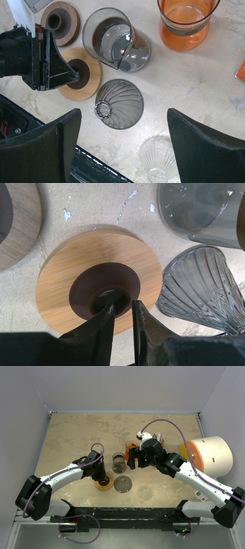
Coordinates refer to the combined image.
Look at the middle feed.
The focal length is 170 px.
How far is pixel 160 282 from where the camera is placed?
0.567ft

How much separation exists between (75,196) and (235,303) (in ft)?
0.548

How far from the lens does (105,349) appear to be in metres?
0.102

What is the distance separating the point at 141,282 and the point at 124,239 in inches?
1.94

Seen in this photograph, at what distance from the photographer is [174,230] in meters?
0.159

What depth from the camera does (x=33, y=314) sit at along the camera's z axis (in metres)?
0.159

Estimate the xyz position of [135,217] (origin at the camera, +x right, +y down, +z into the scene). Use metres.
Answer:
(0.012, -0.049, 0.143)

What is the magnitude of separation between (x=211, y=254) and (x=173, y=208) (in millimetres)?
82

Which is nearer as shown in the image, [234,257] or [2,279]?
[2,279]

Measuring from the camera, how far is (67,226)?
131 millimetres

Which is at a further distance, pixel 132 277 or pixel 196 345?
pixel 132 277

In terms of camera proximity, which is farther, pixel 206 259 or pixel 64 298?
pixel 206 259

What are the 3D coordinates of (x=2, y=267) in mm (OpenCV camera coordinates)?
(-82, -5, 118)

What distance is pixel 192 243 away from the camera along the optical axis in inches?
6.95

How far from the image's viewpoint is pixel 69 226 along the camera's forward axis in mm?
131

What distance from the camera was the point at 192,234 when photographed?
0.553ft

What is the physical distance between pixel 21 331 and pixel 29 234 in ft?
0.353
